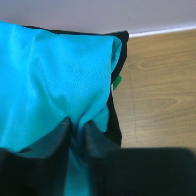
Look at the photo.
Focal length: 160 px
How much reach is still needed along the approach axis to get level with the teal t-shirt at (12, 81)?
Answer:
about 41 millimeters
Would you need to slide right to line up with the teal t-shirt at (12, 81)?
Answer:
no
